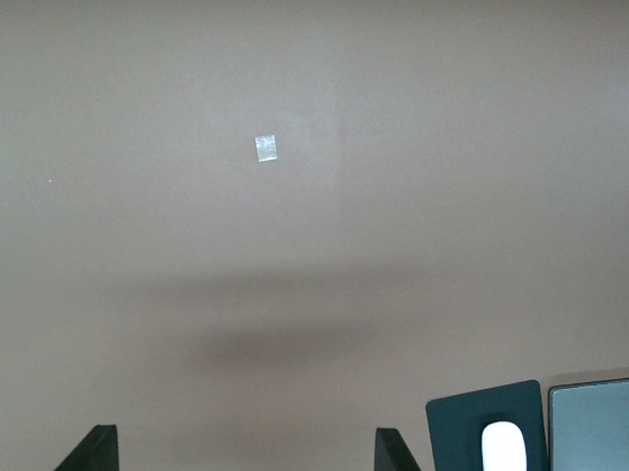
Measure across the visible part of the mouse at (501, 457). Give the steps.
Actual size ≈ 6.0 cm
Opposite edges: (483, 459), (526, 455)
Apparent size = √((526 - 483)² + (459 - 455)²) = 43 px
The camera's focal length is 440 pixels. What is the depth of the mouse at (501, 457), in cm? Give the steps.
Distance = focal length × actual size / apparent size = 440 × 6.0 / 43 = 61.4 cm
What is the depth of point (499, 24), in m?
0.52
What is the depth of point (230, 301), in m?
0.58
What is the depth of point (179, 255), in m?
0.57
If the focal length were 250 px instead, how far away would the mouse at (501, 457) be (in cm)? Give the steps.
Distance = focal length × actual size / apparent size = 250 × 6.0 / 43 = 34.9 cm
